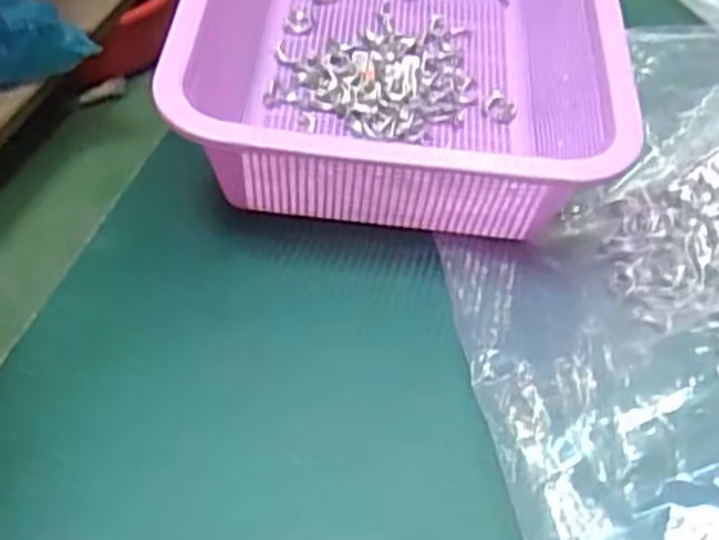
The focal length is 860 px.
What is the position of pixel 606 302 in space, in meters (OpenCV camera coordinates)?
(0.119, 0.016, 0.419)

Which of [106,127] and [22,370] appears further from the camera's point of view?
[106,127]

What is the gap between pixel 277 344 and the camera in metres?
0.408

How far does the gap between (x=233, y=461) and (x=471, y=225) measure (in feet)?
0.551

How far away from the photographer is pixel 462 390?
39.2cm

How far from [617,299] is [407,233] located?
108 mm

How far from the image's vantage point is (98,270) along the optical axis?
1.357ft

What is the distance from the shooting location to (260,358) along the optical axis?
402 millimetres

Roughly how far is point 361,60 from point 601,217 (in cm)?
17.2

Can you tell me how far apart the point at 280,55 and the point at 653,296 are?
257 millimetres

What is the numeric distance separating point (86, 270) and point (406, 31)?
0.254 metres

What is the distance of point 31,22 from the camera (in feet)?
4.013

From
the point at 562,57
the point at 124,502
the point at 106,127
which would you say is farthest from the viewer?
the point at 106,127

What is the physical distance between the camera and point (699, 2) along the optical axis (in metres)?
0.598

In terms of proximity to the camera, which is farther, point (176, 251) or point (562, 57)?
point (562, 57)

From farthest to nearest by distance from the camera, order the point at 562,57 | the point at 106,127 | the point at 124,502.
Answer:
the point at 106,127 → the point at 562,57 → the point at 124,502

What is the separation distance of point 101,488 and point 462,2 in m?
0.386

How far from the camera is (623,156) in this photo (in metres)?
0.382

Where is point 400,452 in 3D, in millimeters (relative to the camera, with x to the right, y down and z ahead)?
(18, 80, 378)

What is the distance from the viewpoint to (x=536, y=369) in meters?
0.389

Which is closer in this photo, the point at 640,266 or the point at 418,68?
the point at 640,266

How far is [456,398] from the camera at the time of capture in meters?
0.391

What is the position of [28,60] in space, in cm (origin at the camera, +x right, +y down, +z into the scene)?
(-48.5, -30.5, 126.8)
